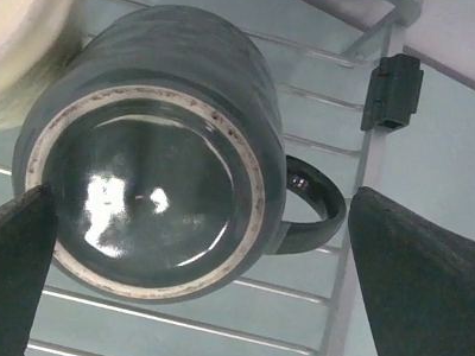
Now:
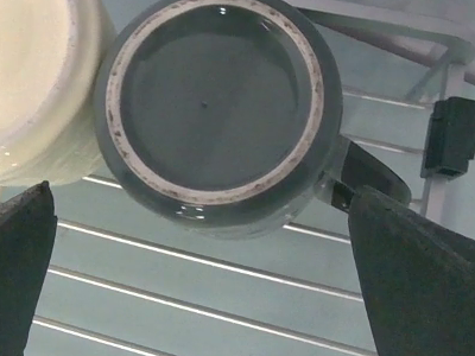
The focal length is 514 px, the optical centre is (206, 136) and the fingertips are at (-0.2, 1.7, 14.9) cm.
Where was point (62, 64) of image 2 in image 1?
out of view
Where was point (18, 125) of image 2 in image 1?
out of view
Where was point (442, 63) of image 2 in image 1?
[385, 22]
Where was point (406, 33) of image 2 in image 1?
out of view
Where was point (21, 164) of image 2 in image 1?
out of view
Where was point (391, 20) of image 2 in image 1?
out of view
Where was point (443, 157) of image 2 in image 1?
[388, 109]
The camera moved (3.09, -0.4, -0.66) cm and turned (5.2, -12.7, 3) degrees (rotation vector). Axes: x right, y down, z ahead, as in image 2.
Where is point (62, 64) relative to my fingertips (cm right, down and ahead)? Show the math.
Same point in image 1: out of view, so can't triangulate
Depth ≈ 17.7 cm
Right of the camera = (x - centre x) · depth / focal length = (62 - 206) · 17.7 / 514 = -5.0 cm
Down from the camera = (y - centre y) · depth / focal length = (64 - 136) · 17.7 / 514 = -2.5 cm
From the fingertips = (right, down, depth) - fingertips = (-5.0, -2.5, 17.7) - (-0.2, 1.7, 14.9) = (-4.8, -4.2, 2.8) cm
Between the fingers? no
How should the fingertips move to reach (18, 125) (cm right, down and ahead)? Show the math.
Same point in image 1: out of view, so can't triangulate
Depth ≈ 17.5 cm
Right of the camera = (x - centre x) · depth / focal length = (18 - 206) · 17.5 / 514 = -6.4 cm
Down from the camera = (y - centre y) · depth / focal length = (125 - 136) · 17.5 / 514 = -0.4 cm
From the fingertips = (right, down, depth) - fingertips = (-6.4, -0.4, 17.5) - (-0.2, 1.7, 14.9) = (-6.2, -2.1, 2.6) cm
Between the fingers? no
